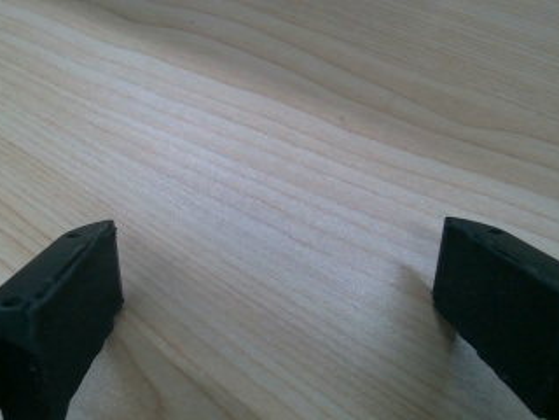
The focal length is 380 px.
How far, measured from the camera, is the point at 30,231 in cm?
10.3

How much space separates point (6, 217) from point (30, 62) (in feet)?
0.22

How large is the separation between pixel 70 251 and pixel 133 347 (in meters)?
0.04

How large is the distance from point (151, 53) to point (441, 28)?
11.6 cm

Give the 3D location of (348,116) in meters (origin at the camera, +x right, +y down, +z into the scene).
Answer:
(0.023, -0.032, 0.132)

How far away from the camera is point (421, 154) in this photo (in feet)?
0.42

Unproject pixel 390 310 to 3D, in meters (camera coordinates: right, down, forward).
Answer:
(0.028, 0.026, 0.101)

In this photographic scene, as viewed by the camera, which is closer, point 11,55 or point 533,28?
point 11,55

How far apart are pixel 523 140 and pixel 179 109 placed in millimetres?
116

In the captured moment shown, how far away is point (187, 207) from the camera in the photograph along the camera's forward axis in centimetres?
11.1

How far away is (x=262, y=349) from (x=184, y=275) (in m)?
0.03

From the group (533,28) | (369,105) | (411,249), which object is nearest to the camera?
(411,249)

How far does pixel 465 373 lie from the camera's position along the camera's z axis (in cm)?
9.5

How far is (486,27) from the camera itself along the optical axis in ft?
0.53

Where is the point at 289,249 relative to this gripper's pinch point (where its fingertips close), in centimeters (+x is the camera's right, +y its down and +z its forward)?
(0.4, 0.5, -0.6)

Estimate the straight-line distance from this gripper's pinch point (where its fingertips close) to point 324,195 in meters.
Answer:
0.02

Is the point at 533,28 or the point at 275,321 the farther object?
the point at 533,28

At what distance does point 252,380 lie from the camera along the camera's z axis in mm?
90

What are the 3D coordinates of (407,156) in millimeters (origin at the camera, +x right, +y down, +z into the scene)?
(41, -17, 126)

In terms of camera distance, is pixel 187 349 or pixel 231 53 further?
pixel 231 53

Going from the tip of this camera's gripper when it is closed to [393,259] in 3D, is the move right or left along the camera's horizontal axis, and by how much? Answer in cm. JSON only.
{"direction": "right", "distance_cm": 3.3}

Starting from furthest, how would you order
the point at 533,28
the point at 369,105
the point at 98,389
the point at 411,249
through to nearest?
the point at 533,28 > the point at 369,105 > the point at 411,249 > the point at 98,389

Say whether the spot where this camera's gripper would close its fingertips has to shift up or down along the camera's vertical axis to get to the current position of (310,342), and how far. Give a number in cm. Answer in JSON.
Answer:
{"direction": "down", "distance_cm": 2.6}

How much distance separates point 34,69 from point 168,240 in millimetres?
90

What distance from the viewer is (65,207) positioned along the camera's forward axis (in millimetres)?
107

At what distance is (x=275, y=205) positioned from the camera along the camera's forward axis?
11.3 centimetres

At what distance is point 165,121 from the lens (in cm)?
12.6
